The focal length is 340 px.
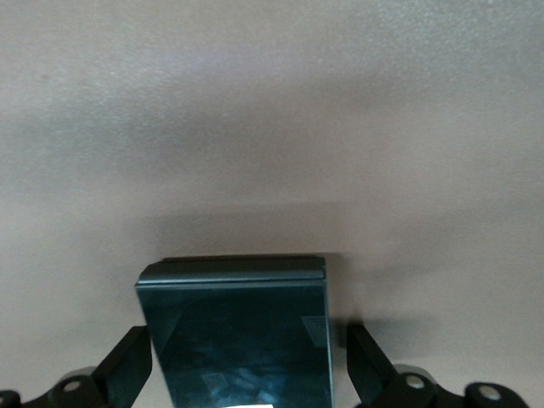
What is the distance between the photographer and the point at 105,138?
0.408 feet

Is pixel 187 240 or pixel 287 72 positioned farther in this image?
pixel 187 240

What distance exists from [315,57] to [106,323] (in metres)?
0.145

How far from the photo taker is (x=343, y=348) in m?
0.142

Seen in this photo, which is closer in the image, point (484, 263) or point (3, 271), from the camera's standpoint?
point (484, 263)

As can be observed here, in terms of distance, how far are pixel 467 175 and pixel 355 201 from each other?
0.122 ft

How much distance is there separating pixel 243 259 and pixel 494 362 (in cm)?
11.0

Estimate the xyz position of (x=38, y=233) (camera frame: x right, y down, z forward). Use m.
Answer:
(-0.100, 0.013, 0.144)

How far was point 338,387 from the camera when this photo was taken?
0.492ft

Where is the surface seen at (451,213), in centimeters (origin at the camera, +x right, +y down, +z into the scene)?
(6.2, 0.3, 11.6)

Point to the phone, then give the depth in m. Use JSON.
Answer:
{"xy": [241, 337], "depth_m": 0.128}

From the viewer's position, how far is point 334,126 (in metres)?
0.111

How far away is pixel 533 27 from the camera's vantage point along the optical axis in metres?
0.095

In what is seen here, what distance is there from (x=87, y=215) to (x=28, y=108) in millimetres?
44

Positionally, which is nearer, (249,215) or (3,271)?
(249,215)

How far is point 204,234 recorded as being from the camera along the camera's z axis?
0.435ft

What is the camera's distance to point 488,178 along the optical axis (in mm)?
110

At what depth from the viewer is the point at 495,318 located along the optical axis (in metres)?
0.128
